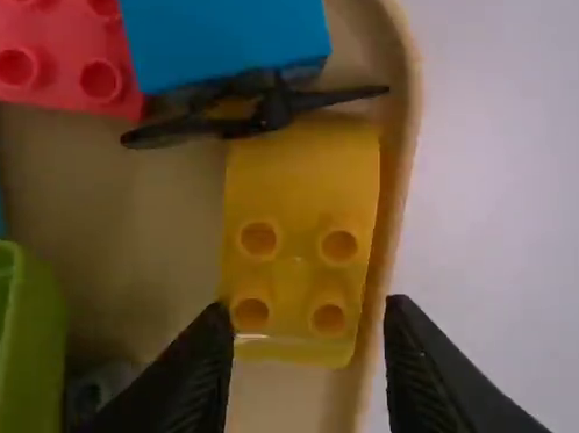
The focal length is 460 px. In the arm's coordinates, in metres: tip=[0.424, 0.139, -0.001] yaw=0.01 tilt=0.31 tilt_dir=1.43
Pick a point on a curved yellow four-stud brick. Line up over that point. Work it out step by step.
Curved yellow four-stud brick: at (301, 225)
Where the gripper would land: (311, 322)
Gap right in the image ≈ -0.002 m
Gap up in the image ≈ 0.021 m
Image right, in the arm's axes = (cos(yaw), sin(yaw)) = (cos(0.01), sin(0.01)) = (1.000, 0.010)
Image up, in the arm's axes = (-sin(yaw), cos(yaw)) = (-0.010, 1.000)
Move = gap right × image right + gap up × image up = -0.002 × (1.000, 0.010) + 0.021 × (-0.010, 1.000) = (-0.002, 0.021) m
Goal = tip + move = (0.424, 0.139) + (-0.002, 0.021) = (0.422, 0.160) m
Length of the move = √((-0.002)² + 0.021²) = 0.021 m
Lined up before moving (within 0.02 m)? 0.021 ≥ 0.02, so no
